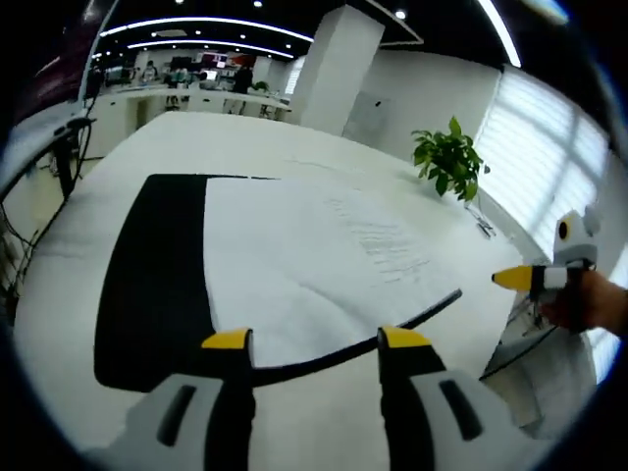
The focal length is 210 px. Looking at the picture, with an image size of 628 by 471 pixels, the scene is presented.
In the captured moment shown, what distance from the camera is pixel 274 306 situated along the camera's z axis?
170 mm

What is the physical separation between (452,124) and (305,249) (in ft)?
3.25

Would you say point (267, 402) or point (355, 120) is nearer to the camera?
point (267, 402)

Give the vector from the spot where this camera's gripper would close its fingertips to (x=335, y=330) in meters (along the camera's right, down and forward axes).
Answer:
(0.013, 0.026, 0.054)

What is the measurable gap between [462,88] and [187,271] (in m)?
3.29

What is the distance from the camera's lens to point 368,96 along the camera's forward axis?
9.657 feet

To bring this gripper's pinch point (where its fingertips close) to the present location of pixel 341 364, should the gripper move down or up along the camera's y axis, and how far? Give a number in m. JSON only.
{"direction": "down", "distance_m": 0.052}

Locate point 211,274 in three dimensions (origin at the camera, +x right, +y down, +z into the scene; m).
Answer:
(-0.097, 0.037, 0.172)

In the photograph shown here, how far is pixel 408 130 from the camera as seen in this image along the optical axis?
2.56 m

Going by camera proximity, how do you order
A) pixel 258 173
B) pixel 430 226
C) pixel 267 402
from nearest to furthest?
pixel 267 402
pixel 258 173
pixel 430 226

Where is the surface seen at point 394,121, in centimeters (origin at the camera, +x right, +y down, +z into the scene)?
(124.7, -179.9, 273.6)

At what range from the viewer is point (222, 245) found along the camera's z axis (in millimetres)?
203

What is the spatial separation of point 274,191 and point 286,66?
736.7 cm

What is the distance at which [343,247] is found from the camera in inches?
10.40

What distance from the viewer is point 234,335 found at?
87mm

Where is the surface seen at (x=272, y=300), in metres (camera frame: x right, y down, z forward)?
(-0.039, 0.059, 0.174)

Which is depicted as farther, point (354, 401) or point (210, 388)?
point (354, 401)

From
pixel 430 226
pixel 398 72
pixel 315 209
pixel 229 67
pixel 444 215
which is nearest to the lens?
pixel 315 209

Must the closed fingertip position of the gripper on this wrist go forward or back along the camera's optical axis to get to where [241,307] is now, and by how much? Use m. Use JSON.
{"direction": "forward", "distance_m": 0.043}

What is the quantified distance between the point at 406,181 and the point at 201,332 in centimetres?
90.0

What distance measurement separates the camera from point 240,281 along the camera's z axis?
0.586 ft

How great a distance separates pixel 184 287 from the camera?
0.15 m

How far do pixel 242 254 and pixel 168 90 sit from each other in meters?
2.84

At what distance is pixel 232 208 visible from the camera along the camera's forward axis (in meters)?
0.26

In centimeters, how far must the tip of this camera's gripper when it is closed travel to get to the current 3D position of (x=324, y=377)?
5.9

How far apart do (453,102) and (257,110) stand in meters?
4.07

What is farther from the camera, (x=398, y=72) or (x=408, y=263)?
(x=398, y=72)
